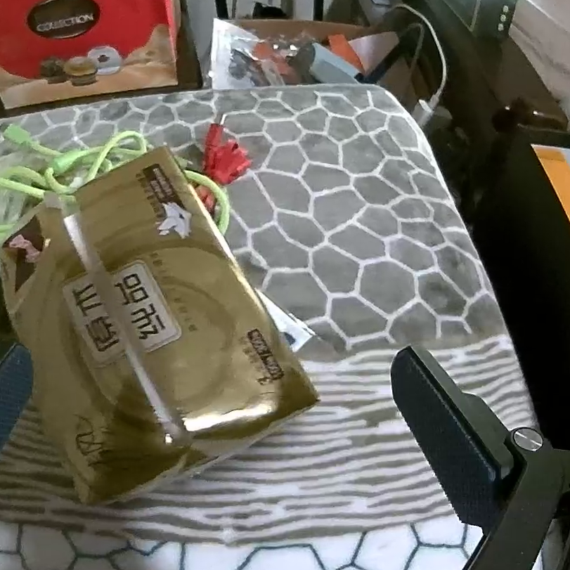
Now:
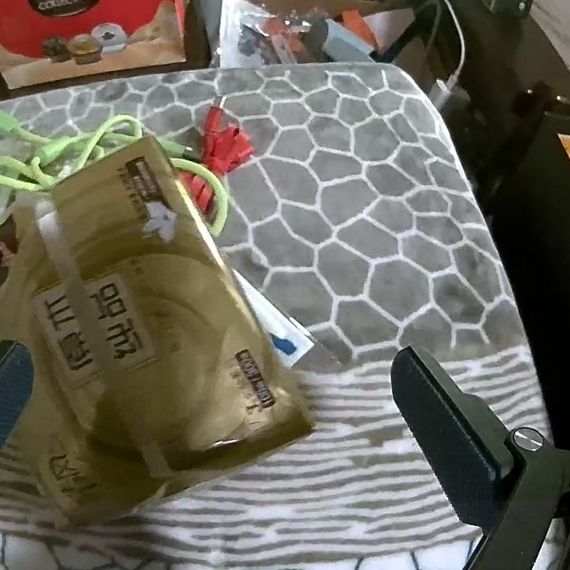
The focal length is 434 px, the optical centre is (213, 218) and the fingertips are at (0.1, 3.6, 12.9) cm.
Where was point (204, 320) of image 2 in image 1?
[218, 304]
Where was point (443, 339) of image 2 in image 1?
[429, 330]
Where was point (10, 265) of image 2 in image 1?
[35, 261]
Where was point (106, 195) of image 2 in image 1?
[126, 197]
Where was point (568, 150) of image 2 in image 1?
[541, 159]
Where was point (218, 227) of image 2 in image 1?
[222, 230]
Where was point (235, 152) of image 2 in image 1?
[234, 165]
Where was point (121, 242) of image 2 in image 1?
[140, 239]
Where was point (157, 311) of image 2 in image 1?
[176, 297]
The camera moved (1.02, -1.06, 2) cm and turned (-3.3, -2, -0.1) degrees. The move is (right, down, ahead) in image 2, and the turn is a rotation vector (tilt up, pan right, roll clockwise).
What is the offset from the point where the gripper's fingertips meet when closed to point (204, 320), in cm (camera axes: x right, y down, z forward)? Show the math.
Match in image 1: (218, 304)
Lens distortion: small
Without the rotation = (218, 304) rotated by (3.3, 2, 0.1) degrees = (233, 278)
Shift in y = 278 − 320 = -42 px
Pixels from centre = 278 − 218 = 60 px
Depth = (focal length × move down − pixels from centre × move ahead) ÷ shift = (434 × (-1.06) − 60 × 2) ÷ (-42) = (-460.04 − 120) ÷ (-42) = -580.04 ÷ (-42) = 13.8 cm
Right of the camera = (x − centre x) × depth ÷ focal length = (204 − 213) × 13.8 ÷ 434 = -0.3 cm
Down from the camera = (y − centre y) × depth ÷ focal length = (320 − 218) × 13.8 ÷ 434 = 3.2 cm
From the fingertips = (right, down, depth) − fingertips = (-0.3, 3.2, 13.8) − (0.1, 3.6, 12.9) = (-0.4, -0.4, 0.9) cm
Between the fingers? maybe
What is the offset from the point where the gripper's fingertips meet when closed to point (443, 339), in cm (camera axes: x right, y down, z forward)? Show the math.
Match in image 1: (429, 330)
Lens distortion: large, but it mostly cancels out here
Without the rotation = (429, 330) rotated by (3.3, 2, 0.1) degrees = (445, 306)
Shift in y = 306 − 339 = -33 px
Pixels from centre = 306 − 218 = 88 px
Depth = (focal length × move down − pixels from centre × move ahead) ÷ shift = (434 × (-1.06) − 88 × 2) ÷ (-33) = (-460.04 − 176) ÷ (-33) = -636.04 ÷ (-33) = 19.3 cm
Right of the camera ≈ 11.7 cm
Down from the camera ≈ 6.1 cm
From the fingertips = (right, down, depth) − fingertips = (11.7, 6.1, 19.3) − (0.1, 3.6, 12.9) = (11.6, 2.5, 6.4) cm
Between the fingers? no
